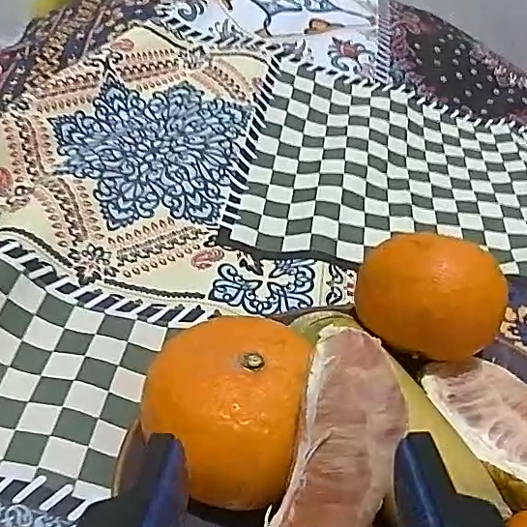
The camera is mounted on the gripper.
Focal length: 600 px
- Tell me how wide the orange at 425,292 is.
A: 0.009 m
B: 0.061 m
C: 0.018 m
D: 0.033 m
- B
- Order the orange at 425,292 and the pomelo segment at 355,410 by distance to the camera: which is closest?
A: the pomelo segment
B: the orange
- A
